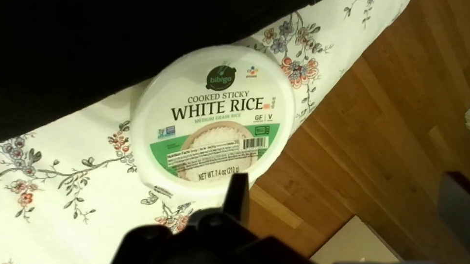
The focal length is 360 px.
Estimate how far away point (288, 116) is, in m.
0.312
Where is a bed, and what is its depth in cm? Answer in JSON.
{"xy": [49, 216], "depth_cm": 28.4}
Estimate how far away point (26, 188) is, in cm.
27.1
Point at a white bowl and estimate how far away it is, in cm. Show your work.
Pixel: (214, 119)
Opposite edges: (132, 145), (294, 96)
Size in pixels = √((294 - 132)² + (145 - 96)²) = 169 px
Physical size ≈ 13.4 cm
Distance from the camera = focal length · physical size / size in pixels = 360 · 13.4 / 169 = 28.5 cm
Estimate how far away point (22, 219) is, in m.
0.276
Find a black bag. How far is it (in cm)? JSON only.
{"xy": [87, 36], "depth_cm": 21.3}
